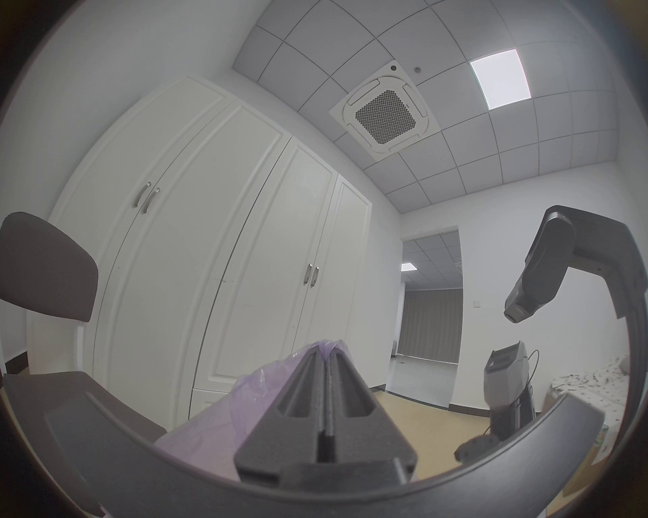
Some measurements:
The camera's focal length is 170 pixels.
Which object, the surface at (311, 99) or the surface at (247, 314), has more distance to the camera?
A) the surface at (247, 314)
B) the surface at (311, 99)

B) the surface at (311, 99)

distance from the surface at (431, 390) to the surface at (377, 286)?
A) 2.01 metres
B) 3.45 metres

A) 2.01 metres

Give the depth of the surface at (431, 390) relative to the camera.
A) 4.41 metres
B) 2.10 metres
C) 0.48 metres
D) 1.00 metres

B) 2.10 metres

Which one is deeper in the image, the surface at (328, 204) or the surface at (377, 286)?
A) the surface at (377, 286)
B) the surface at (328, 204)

A) the surface at (377, 286)

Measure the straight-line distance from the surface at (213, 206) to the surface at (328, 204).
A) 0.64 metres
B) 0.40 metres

A) 0.64 metres

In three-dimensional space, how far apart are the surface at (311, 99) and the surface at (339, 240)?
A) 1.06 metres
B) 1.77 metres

B) 1.77 metres

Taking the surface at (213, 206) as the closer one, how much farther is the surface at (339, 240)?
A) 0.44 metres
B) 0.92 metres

A) 0.44 metres

